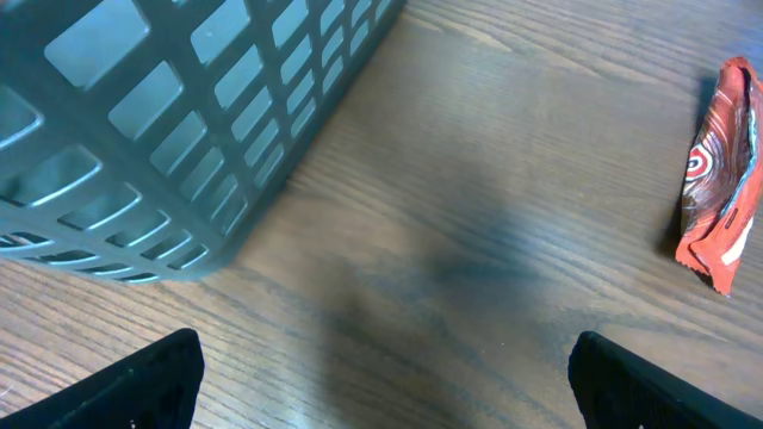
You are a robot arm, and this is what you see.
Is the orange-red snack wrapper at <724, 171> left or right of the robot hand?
right
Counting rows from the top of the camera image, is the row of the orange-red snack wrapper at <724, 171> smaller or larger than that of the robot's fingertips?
Smaller
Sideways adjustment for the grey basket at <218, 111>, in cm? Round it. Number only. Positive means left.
6
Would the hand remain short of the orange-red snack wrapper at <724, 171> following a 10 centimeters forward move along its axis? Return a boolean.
True
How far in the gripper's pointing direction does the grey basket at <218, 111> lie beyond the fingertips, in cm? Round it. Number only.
7
